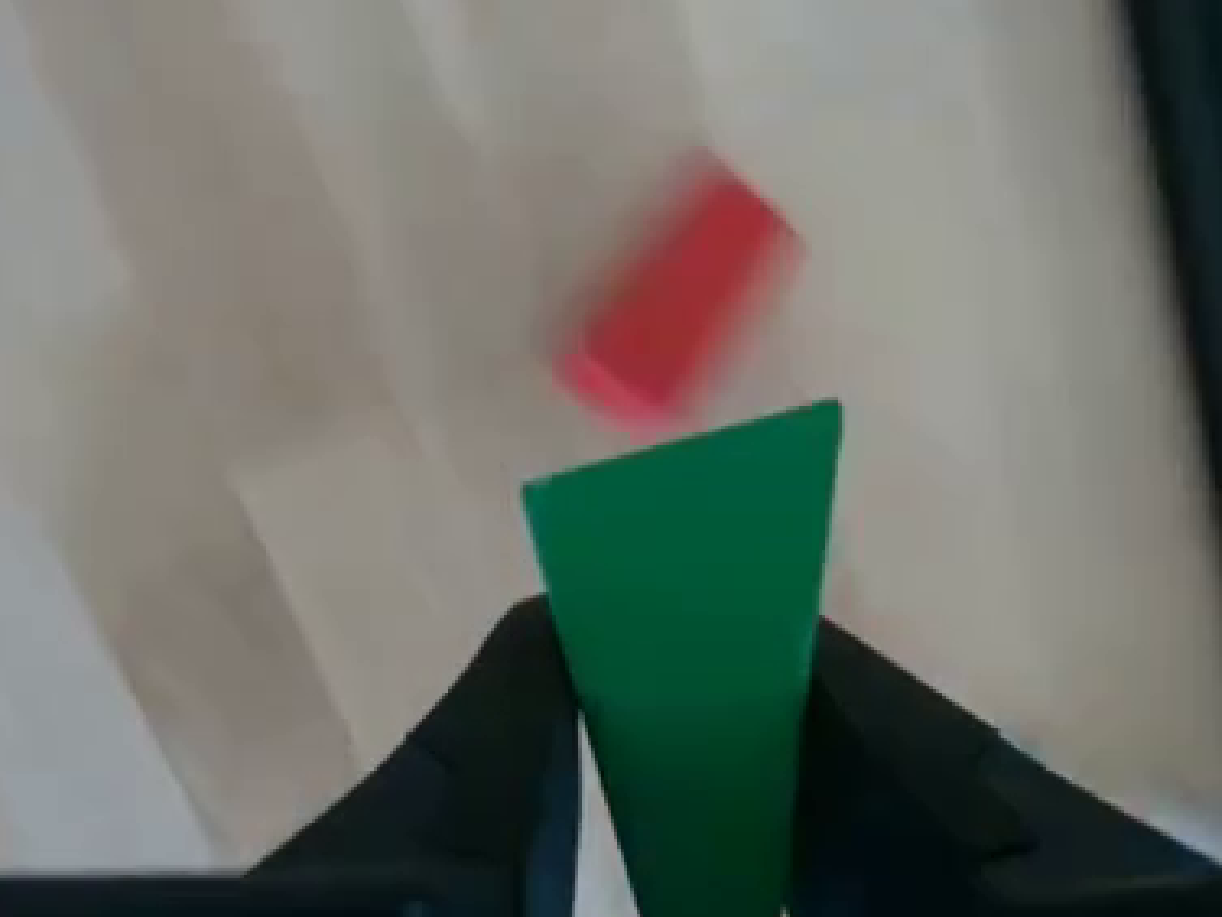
- which is deeper the green wedge or the red block
[A] the red block [B] the green wedge
- A
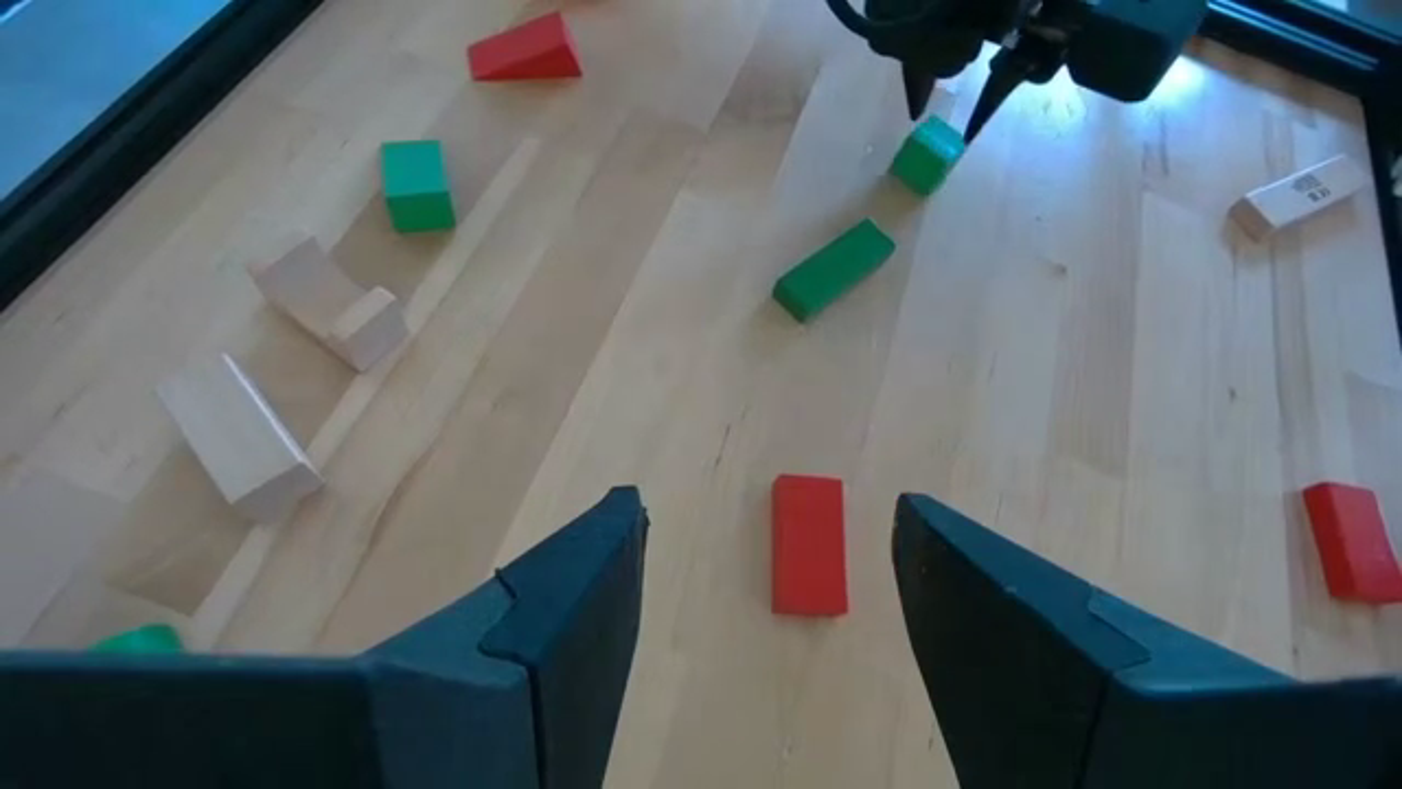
- which is deeper the long green block at pixel 831,266 or the red block at pixel 807,544
[A] the red block [B] the long green block
- B
